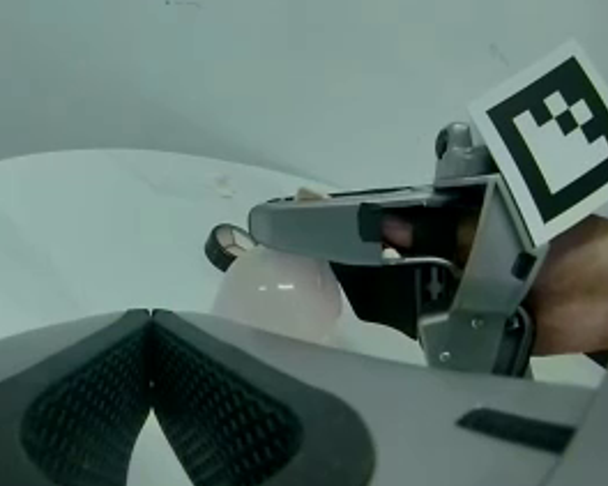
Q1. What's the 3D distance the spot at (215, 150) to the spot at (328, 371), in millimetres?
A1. Approx. 463 millimetres

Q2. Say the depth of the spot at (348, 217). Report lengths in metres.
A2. Approx. 0.176 metres

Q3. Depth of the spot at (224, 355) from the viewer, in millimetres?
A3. Approx. 89 millimetres

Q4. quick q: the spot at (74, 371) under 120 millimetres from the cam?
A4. Yes

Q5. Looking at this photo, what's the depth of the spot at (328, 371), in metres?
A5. Approx. 0.088 metres

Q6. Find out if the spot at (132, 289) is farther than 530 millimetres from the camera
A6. No

